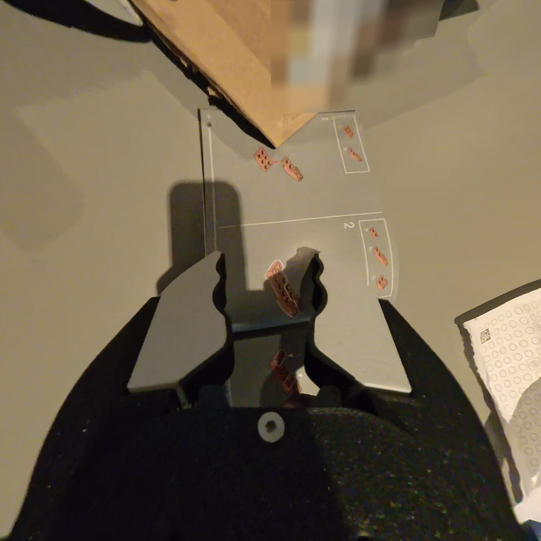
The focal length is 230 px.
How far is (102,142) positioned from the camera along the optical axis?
0.157m

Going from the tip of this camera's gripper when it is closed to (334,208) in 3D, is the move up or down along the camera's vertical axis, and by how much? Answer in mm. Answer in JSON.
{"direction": "up", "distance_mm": 40}

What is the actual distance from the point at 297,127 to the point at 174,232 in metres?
0.125

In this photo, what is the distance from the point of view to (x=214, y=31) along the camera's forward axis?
0.162 m

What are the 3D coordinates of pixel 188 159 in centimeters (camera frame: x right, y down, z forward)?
(-6.0, -8.1, 16.7)

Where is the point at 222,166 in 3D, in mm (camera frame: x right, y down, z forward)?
(-36, -78, 171)

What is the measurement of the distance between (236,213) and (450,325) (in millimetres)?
210

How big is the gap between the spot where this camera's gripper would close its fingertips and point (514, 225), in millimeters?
248

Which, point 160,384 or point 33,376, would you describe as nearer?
point 160,384

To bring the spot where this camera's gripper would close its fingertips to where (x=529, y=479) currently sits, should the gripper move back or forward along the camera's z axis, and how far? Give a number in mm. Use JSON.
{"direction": "forward", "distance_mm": 47}

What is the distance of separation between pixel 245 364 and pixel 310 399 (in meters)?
0.058

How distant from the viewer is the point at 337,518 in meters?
0.038

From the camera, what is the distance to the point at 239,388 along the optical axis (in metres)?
0.167

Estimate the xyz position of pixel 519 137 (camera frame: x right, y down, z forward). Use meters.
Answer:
(0.243, -0.129, 0.221)

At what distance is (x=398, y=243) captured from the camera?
19.5 centimetres

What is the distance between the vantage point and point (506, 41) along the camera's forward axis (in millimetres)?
221

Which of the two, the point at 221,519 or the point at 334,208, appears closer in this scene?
the point at 221,519

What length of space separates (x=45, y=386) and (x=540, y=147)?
465 millimetres

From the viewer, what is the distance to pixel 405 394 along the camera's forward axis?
0.198ft

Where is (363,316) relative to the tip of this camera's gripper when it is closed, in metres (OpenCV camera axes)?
(0.035, 0.027, -0.060)

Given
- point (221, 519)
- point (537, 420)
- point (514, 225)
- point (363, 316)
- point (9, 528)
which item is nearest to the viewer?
point (221, 519)

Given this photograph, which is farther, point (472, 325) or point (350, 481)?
point (472, 325)

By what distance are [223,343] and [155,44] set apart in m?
0.219

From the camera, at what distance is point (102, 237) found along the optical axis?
0.155 meters

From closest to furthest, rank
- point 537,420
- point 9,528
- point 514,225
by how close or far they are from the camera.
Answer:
1. point 9,528
2. point 537,420
3. point 514,225

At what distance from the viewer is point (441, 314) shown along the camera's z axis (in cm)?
20.1

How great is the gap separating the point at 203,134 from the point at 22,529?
0.195m
